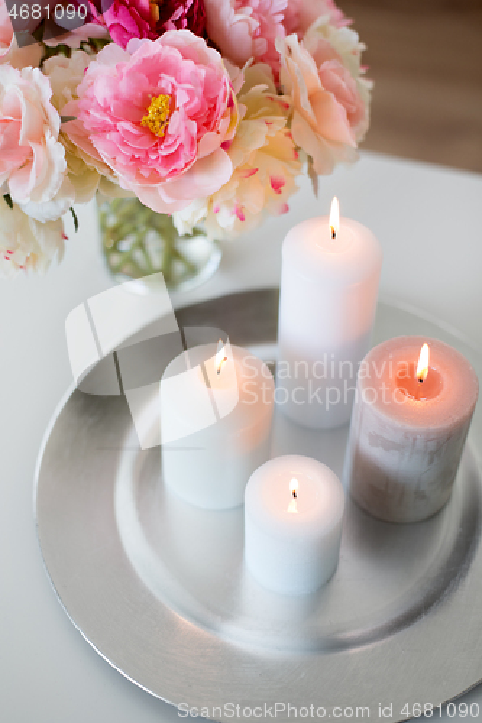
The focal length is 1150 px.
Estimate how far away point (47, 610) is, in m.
0.670
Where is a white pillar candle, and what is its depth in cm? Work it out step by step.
Location: (326, 317)
Edge pixels: (311, 427), (335, 198)
Apparent size = √((335 − 311)² + (427 − 198)²) = 230 px
Actual size ≈ 14.3 cm
Distance = focal length × actual size ÷ apparent size = 1150 × 14.3 ÷ 230 = 71.5 cm
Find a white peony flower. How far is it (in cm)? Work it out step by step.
Location: (251, 165)
Edge pixels: (225, 237), (271, 71)
Apparent size = √((271 − 225)² + (237 − 71)²) = 172 px
Actual size ≈ 9.8 cm
Distance = focal length × actual size ÷ apparent size = 1150 × 9.8 ÷ 172 = 65.5 cm
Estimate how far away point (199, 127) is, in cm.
61.1
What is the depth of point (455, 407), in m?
0.654
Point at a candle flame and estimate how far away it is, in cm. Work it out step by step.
Location: (335, 217)
Edge pixels: (333, 237), (335, 195)
Apparent size = √((335 − 333)² + (237 − 195)²) = 42 px
Actual size ≈ 2.6 cm
Distance = focal length × actual size ÷ apparent size = 1150 × 2.6 ÷ 42 = 71.2 cm
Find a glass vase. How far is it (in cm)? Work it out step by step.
Location: (154, 247)
Edge pixels: (100, 223), (213, 272)
Apparent size = √((213 − 100)² + (272 − 223)²) = 123 px
Actual size ≈ 8.9 cm
Distance = focal length × actual size ÷ apparent size = 1150 × 8.9 ÷ 123 = 83.2 cm
